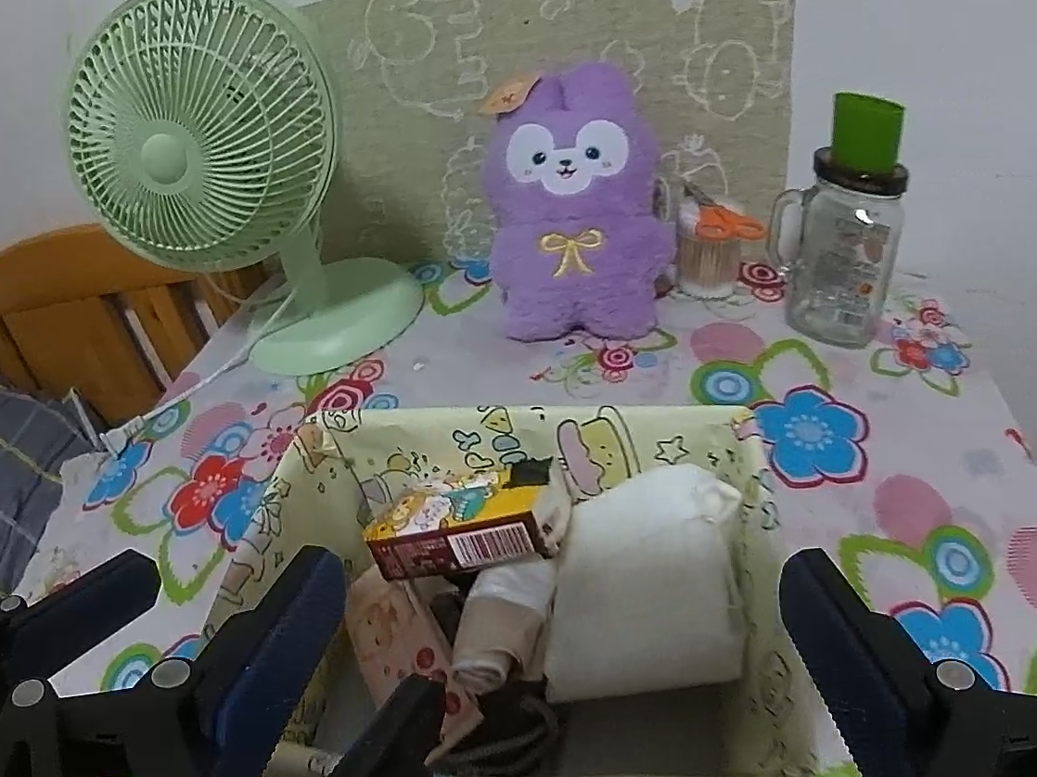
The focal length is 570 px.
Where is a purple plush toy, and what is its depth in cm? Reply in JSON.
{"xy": [583, 248], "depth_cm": 40.0}
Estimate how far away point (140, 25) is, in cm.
22.1
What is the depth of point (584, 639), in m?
0.187
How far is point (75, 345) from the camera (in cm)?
67.5
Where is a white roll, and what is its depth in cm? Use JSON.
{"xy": [646, 617], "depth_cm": 18.2}
